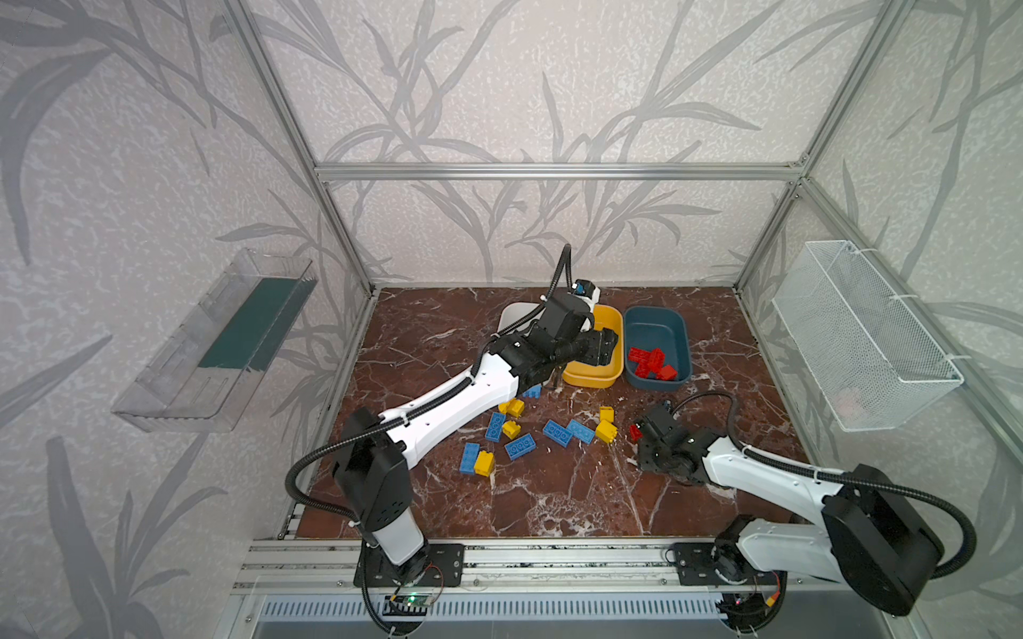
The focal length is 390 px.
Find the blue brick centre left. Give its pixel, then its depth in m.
(555, 432), 0.907 m
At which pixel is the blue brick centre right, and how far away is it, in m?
(575, 428), 0.930 m
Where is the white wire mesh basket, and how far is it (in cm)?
(874, 363), 64.2 cm
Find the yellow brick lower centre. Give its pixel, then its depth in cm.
(606, 429), 90.3 cm
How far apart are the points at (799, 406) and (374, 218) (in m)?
1.24
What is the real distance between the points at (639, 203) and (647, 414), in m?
0.61
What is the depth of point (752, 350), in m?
1.09
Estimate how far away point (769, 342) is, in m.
1.15
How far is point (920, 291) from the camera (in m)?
0.70
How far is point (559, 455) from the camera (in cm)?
89.3
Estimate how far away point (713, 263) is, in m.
1.22
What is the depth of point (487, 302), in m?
1.20
